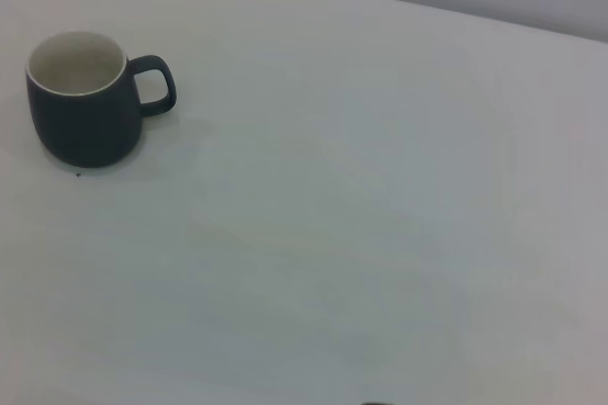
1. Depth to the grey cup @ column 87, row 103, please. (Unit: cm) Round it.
53 cm
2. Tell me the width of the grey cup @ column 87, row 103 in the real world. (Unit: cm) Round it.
13 cm
